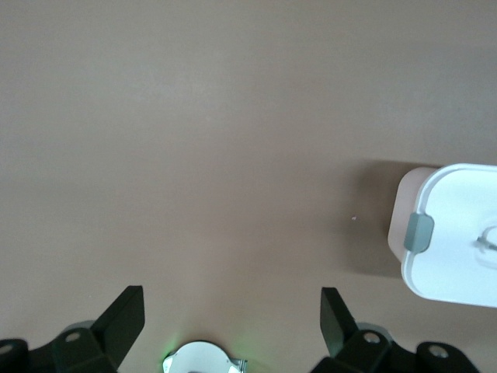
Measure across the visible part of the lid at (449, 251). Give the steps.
True size ≈ 23.3 cm
Endpoints: (449, 166), (449, 301)
Apparent size = 301 - 166 = 135 px
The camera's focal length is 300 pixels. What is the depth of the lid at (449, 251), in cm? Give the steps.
Distance from the camera = focal length × true size / apparent size = 300 × 23.3 / 135 = 51.8 cm
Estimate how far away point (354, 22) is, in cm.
57.1
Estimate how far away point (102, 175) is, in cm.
65.5
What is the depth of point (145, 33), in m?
0.591
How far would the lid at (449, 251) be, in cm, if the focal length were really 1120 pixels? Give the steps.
Distance from the camera = focal length × true size / apparent size = 1120 × 23.3 / 135 = 193.3 cm
